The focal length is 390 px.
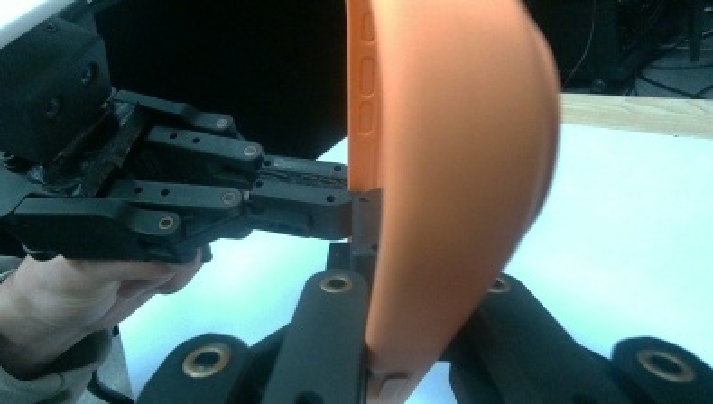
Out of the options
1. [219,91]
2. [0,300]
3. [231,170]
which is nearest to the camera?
[231,170]

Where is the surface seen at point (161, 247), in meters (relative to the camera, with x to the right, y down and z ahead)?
(-0.070, 0.016, 0.139)

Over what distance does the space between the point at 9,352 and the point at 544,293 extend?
0.321 meters

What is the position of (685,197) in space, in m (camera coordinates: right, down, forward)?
(0.249, -0.003, 0.297)

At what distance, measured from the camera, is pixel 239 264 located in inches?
18.17

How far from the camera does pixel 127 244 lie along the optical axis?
0.137m

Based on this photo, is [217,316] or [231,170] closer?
[231,170]

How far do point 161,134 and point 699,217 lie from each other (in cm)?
34.8

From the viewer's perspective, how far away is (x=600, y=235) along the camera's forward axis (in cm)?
30.0

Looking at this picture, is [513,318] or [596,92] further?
[596,92]

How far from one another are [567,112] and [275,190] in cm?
45.5

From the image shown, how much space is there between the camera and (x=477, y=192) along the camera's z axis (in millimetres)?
47

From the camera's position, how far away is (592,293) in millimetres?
267

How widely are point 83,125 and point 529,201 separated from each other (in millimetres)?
165

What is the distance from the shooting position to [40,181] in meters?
0.136

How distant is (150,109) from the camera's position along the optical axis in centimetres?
16.2

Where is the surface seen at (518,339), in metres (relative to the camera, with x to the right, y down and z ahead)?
(0.027, 0.023, 0.065)

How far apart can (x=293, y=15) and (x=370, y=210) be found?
116.3cm

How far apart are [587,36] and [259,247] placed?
1430 mm

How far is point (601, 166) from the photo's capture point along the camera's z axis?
35.7 centimetres

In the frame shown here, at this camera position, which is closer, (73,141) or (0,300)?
(73,141)

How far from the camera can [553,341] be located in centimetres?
6.4

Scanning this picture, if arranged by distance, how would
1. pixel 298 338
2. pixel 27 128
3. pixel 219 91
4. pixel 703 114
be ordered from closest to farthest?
pixel 298 338
pixel 27 128
pixel 703 114
pixel 219 91
